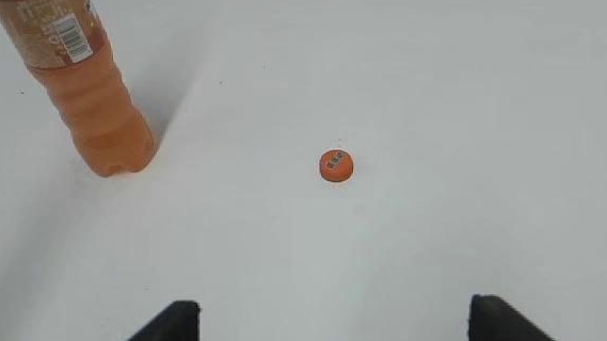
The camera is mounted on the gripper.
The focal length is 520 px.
### I need the orange cap located at [335, 163] at the bottle located at [56, 30]. Do I move it left or right in the picture?
left

### Based on the photo, is the orange cap located at [335, 163] narrow enough to grip with fingers that open to 0.012 meters? Write 1 for yes and 0 for no.
0

### What vertical direction in the picture is the bottle located at [56, 30] from the orange cap located at [335, 163], up or down?
up

